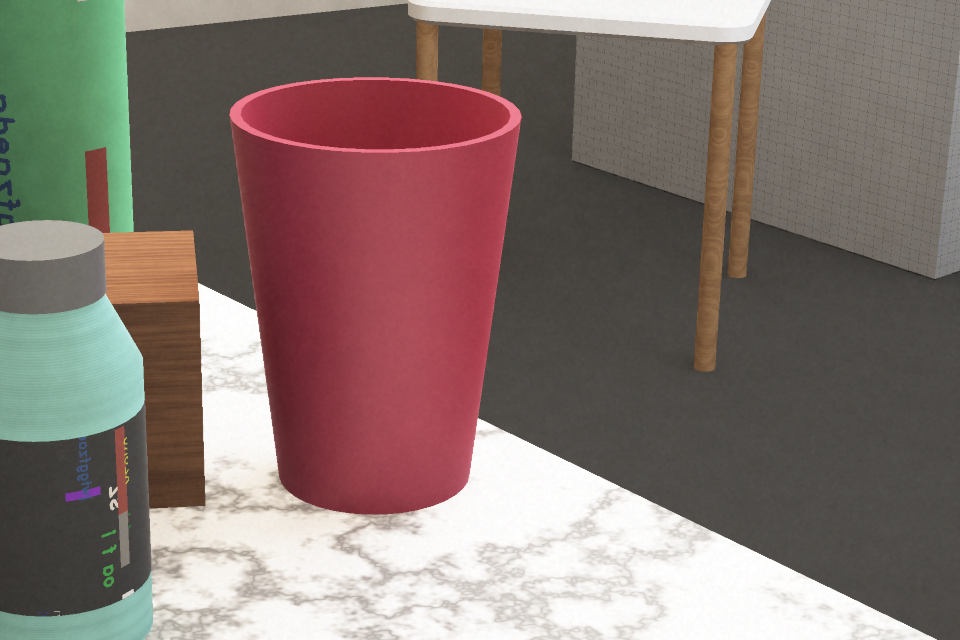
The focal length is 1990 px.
Tell me the distance from the viewpoint to point (950, 261).

around 296 cm

Depth check: is the cup at (374, 279) in front of point (853, 531) from the camera's point of view? Reply YES or NO.

YES

Which is closer to the camera if you compare point (129, 462) and point (502, 340)?

point (129, 462)

